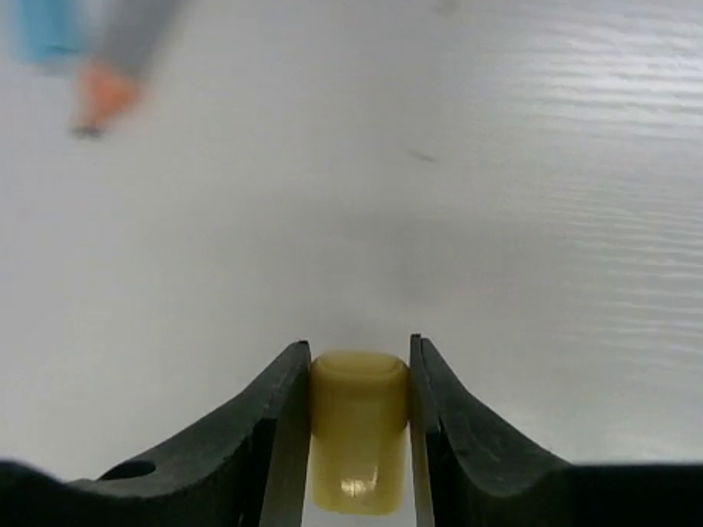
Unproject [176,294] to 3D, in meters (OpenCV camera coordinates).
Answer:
(-0.070, 0.013, 0.245)

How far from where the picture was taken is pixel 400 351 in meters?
0.222

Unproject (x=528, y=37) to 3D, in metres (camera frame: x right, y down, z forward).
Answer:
(0.057, -0.073, 0.193)

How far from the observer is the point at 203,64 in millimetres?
226

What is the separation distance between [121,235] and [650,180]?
198 millimetres

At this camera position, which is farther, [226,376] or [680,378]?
[226,376]

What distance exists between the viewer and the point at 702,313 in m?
0.190

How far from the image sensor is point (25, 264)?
264mm

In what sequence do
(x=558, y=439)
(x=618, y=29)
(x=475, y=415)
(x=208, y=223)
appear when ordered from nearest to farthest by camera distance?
(x=475, y=415), (x=618, y=29), (x=558, y=439), (x=208, y=223)

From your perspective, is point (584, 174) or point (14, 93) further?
point (14, 93)

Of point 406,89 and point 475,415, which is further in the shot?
point 406,89

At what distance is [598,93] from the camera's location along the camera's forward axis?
0.190 m

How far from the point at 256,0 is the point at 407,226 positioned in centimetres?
9.6

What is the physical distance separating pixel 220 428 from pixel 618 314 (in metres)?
0.153

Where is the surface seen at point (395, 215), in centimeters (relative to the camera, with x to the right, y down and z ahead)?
(1.6, -1.7, 21.5)

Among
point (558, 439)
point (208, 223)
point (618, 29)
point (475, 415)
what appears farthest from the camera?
point (208, 223)

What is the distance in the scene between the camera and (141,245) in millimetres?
246

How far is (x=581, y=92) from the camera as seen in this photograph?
0.626 ft

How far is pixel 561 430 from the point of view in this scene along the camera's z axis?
0.209 metres

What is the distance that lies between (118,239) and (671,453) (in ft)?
0.732

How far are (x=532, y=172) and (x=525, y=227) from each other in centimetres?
1.9

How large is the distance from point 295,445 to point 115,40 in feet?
0.603

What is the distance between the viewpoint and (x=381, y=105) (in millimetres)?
210
